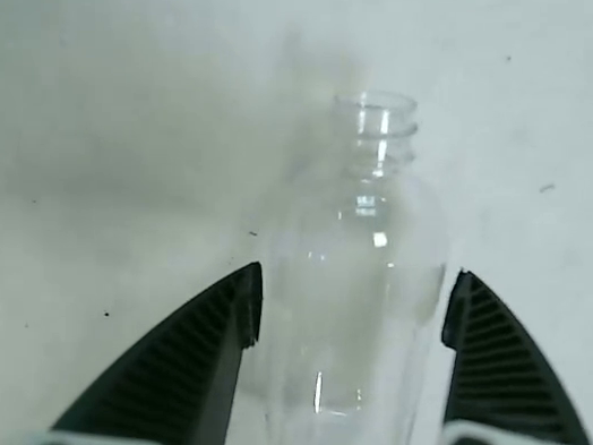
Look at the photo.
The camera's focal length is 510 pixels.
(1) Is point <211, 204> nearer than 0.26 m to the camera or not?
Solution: Yep.
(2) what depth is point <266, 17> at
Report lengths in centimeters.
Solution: 12.7 cm.
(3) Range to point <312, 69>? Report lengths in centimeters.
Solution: 13.2 cm.
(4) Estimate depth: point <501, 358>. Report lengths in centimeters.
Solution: 9.8 cm.
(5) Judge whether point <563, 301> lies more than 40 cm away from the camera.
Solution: Nope.
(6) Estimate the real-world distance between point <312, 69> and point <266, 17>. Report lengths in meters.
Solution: 0.017 m.
